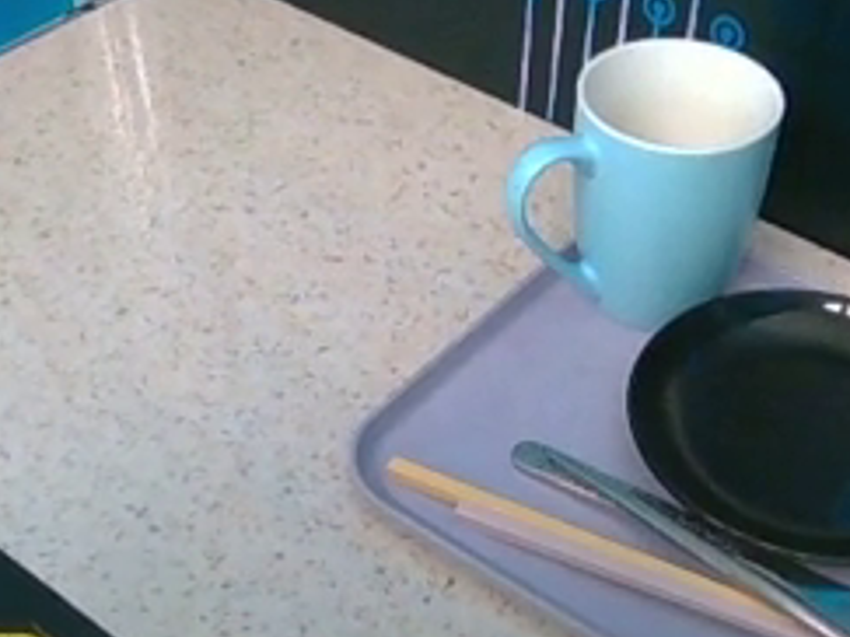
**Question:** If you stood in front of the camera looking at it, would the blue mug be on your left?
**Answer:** yes

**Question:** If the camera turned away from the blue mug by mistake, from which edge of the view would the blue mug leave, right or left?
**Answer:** right

